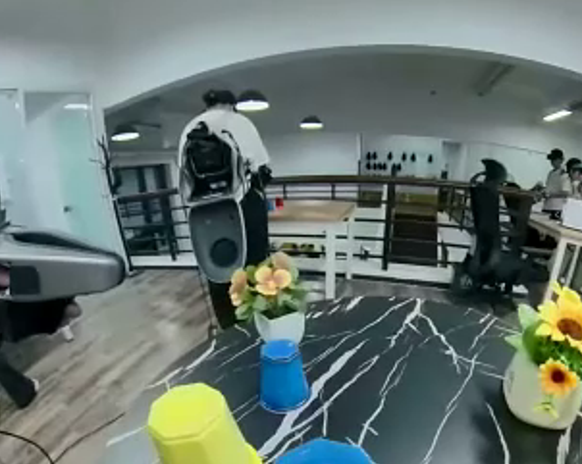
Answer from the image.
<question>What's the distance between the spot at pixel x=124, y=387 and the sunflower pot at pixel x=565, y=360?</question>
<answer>198.0 cm</answer>
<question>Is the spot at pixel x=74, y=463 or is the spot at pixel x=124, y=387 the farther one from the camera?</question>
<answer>The spot at pixel x=124, y=387</answer>
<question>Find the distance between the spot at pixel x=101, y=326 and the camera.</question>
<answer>230.9 cm</answer>
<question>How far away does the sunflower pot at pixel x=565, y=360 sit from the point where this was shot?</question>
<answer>19.5 cm</answer>
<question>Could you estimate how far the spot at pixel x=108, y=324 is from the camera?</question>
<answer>232.2 cm</answer>
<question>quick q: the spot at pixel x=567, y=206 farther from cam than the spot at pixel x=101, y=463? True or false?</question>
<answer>True</answer>
